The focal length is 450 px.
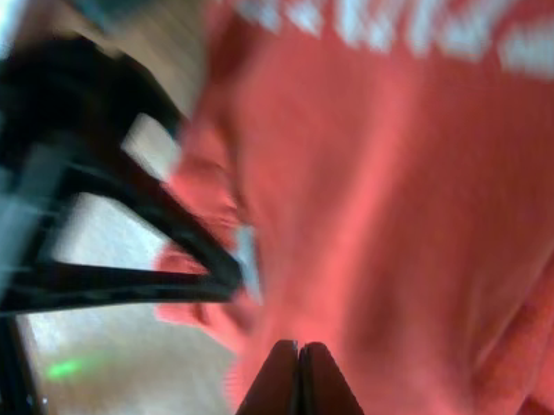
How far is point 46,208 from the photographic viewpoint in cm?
13.1

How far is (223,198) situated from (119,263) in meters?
0.123

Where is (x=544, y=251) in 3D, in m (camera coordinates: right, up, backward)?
(0.079, -0.013, -0.129)

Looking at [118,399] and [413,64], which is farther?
[118,399]

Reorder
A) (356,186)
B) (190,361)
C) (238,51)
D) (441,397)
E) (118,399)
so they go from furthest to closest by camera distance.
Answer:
(118,399) > (190,361) > (238,51) > (356,186) > (441,397)

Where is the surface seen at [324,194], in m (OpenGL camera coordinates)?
(0.020, 0.006, -0.184)

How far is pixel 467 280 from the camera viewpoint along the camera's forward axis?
0.141 metres

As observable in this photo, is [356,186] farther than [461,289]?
Yes

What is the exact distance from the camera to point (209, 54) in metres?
0.239

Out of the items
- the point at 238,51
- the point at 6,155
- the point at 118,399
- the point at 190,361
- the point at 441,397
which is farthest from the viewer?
the point at 118,399

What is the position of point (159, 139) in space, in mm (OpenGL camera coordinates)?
(-69, 41, -268)

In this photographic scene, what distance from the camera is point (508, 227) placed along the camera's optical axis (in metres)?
0.135

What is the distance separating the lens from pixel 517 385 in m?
0.133

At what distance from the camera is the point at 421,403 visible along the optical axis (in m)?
0.150

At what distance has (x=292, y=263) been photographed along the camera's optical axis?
0.194 metres

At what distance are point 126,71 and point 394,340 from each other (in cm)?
15.8

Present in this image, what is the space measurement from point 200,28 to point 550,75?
0.190 metres

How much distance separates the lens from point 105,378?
310 mm

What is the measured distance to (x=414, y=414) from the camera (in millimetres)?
152

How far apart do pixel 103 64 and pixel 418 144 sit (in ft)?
0.424

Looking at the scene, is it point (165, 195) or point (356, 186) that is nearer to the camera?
point (165, 195)

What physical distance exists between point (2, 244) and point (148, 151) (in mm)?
152

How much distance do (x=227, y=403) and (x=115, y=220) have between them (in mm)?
149
